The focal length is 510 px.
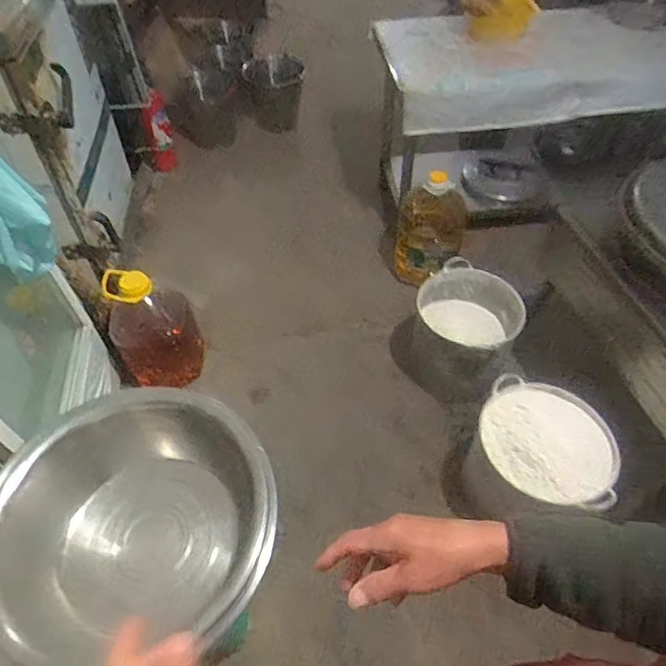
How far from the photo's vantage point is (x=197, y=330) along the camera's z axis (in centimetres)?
173.2

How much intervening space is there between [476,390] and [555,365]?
0.821 feet

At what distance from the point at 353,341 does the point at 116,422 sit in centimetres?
92.7

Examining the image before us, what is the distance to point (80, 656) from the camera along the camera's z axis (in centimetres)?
81.1

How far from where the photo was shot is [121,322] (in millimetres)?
1498

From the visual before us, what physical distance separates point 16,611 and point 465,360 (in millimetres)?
1184

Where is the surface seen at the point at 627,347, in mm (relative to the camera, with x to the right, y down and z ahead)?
(652, 32, 1130)

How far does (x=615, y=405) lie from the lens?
128.5 centimetres

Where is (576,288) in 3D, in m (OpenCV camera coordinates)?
(0.647, -0.119, 1.357)

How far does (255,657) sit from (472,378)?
3.068ft

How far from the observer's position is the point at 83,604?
893 mm

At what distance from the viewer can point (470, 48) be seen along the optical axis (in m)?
1.356

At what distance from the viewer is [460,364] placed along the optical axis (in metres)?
1.523

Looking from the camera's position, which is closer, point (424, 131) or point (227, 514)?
point (227, 514)

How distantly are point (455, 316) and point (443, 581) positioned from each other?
1183 millimetres

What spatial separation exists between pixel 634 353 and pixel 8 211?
1.324 m

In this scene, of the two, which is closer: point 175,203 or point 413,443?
point 413,443

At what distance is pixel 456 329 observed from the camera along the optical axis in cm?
150.4

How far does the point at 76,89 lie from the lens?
177.4 centimetres

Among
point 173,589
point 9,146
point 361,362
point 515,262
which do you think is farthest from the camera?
point 515,262

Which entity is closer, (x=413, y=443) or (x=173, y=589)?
(x=173, y=589)

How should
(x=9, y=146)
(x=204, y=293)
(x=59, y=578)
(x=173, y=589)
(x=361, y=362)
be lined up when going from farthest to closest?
(x=204, y=293)
(x=361, y=362)
(x=9, y=146)
(x=173, y=589)
(x=59, y=578)

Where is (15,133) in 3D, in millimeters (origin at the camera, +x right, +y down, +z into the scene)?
(-842, -528, 1353)
